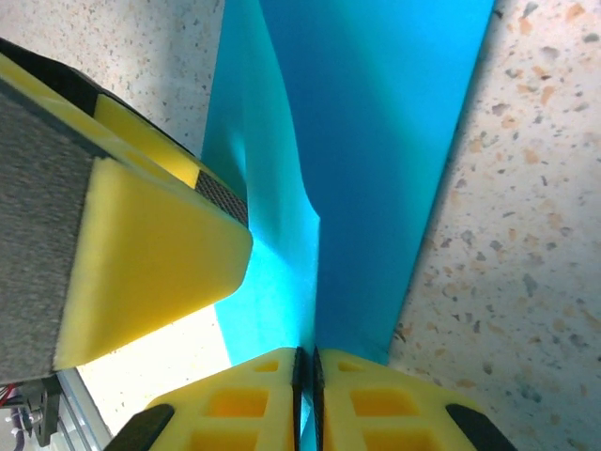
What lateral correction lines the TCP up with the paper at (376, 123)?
1.7 centimetres to the right
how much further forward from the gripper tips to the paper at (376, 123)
2.6 centimetres
